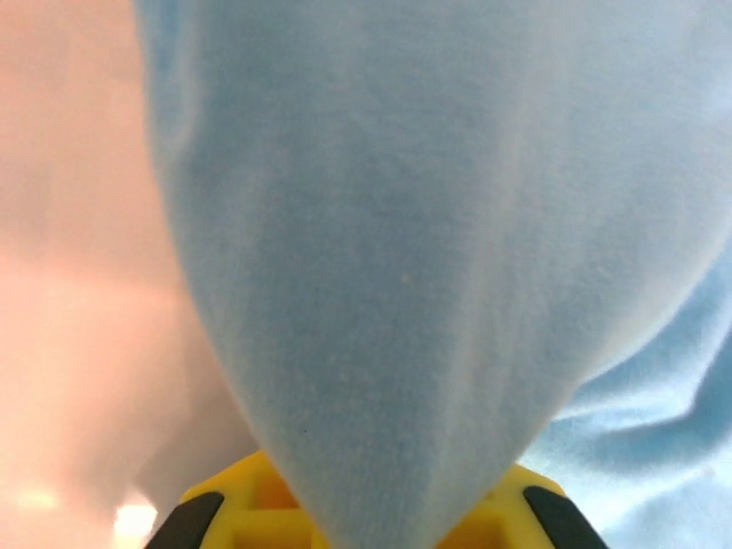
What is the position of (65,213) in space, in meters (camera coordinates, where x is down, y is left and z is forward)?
(-0.014, 0.072, 0.106)

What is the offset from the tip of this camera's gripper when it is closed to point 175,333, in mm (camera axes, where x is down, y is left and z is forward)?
(-20, 50, 21)

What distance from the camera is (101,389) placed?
0.115 metres

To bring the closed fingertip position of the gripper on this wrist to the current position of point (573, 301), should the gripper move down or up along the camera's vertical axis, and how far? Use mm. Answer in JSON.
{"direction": "up", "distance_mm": 28}

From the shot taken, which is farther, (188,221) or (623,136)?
(623,136)

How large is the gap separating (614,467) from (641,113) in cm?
10.1

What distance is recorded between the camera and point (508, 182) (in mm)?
115

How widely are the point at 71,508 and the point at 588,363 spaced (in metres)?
0.142

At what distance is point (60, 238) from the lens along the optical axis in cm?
10.7

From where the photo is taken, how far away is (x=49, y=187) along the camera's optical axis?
10.5 cm

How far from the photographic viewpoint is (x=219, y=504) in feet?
0.198

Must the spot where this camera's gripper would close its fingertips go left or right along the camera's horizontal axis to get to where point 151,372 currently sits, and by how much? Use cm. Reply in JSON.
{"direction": "left", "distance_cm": 5.7}

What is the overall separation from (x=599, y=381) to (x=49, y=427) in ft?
0.480

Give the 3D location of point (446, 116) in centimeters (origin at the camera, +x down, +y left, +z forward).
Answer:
(-3.9, -2.0, 11.0)

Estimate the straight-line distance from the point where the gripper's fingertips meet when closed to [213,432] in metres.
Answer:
0.052

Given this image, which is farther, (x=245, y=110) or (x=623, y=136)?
(x=623, y=136)

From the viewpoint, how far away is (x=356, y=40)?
0.105 metres

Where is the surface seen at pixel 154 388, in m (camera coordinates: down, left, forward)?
(0.030, 0.055, 0.117)

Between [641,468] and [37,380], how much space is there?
168mm

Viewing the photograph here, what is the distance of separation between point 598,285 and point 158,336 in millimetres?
117

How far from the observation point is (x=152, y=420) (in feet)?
0.388

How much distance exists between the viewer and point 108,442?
0.117 metres

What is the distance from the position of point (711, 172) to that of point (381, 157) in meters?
0.096

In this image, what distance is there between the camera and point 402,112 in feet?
0.357
